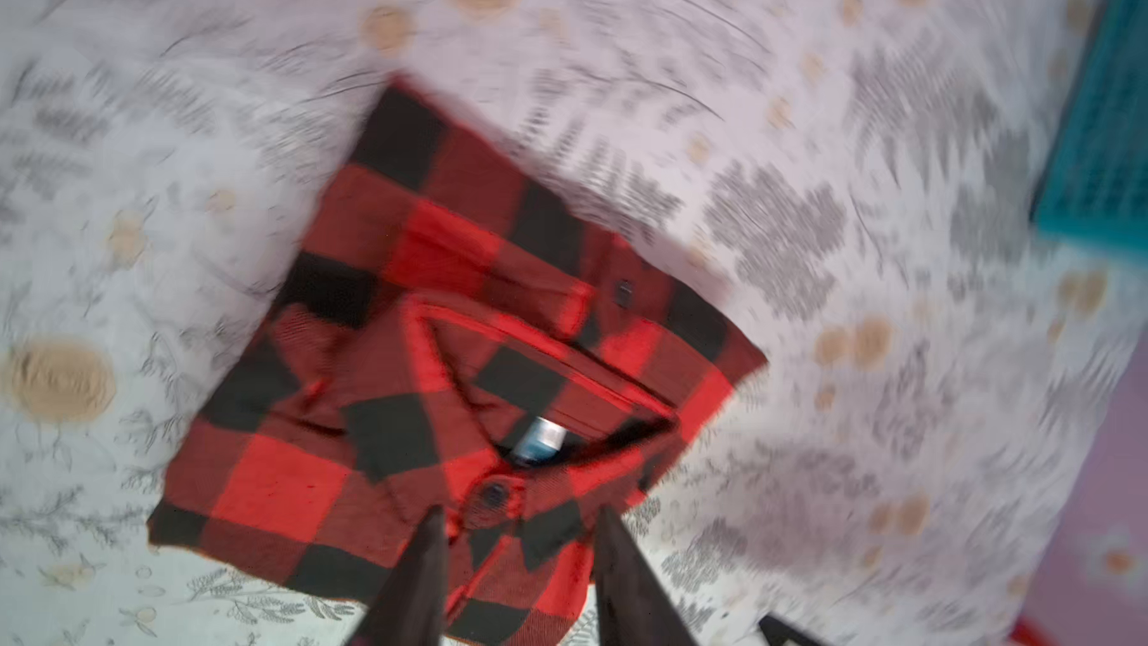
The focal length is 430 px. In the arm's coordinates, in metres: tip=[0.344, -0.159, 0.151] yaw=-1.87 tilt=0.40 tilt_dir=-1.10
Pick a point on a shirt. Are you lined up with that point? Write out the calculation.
Shirt: pixel (465, 314)
Where the gripper would land: (456, 365)
Offset right in the image ≈ 0.004 m
Offset up in the image ≈ 0.021 m
Image right, in the arm's axes = (cos(yaw), sin(yaw)) = (cos(-1.87), sin(-1.87)) = (-0.295, -0.956)
Image up, in the arm's axes = (-sin(yaw), cos(yaw)) = (0.956, -0.295)
Move = offset right × image right + offset up × image up = 0.004 × (-0.295, -0.956) + 0.021 × (0.956, -0.295) = (0.019, -0.010) m
New position = tip + move = (0.344, -0.159) + (0.019, -0.010) = (0.363, -0.169) m
Distance to move = √(0.019² + (-0.010)²) = 0.021 m
Lined up (within 0.02 m)? 0.021 ≥ 0.02, so no
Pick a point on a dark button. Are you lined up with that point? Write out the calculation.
Dark button: pixel (622, 285)
Where the gripper would land: (456, 365)
Offset right in the image ≈ 0.085 m
Offset up in the image ≈ 0.025 m
Image right, in the arm's axes = (cos(yaw), sin(yaw)) = (cos(-1.87), sin(-1.87)) = (-0.295, -0.956)
Image up, in the arm's axes = (-sin(yaw), cos(yaw)) = (0.956, -0.295)
Move = offset right × image right + offset up × image up = 0.085 × (-0.295, -0.956) + 0.025 × (0.956, -0.295) = (-0.001, -0.089) m
New position = tip + move = (0.344, -0.159) + (-0.001, -0.089) = (0.343, -0.248) m
Distance to move = √((-0.001)² + (-0.089)²) = 0.089 m
Lined up (within 0.02 m)? 0.089 ≥ 0.02, so no
